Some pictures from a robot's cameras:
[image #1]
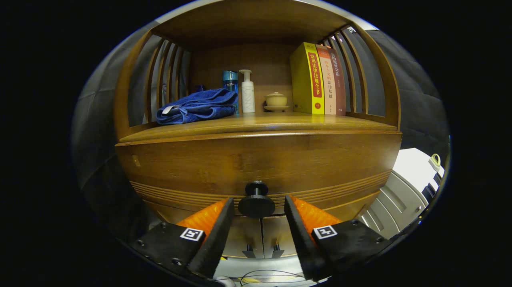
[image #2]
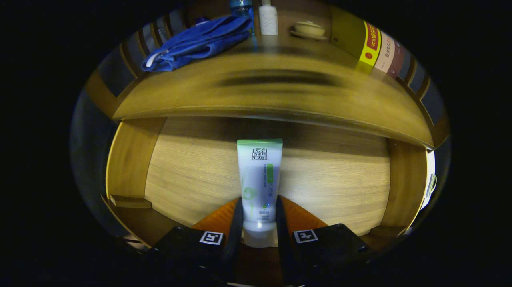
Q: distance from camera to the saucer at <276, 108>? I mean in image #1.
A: The z-distance from the camera to the saucer at <276, 108> is 39.1 cm.
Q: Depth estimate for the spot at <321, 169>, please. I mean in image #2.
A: The spot at <321, 169> has a depth from the camera of 18.0 cm.
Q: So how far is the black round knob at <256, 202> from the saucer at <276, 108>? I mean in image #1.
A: The direct distance between the black round knob at <256, 202> and the saucer at <276, 108> works out to 34.8 cm.
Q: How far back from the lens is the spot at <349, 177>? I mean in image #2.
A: The camera is separated from the spot at <349, 177> by 17.0 cm.
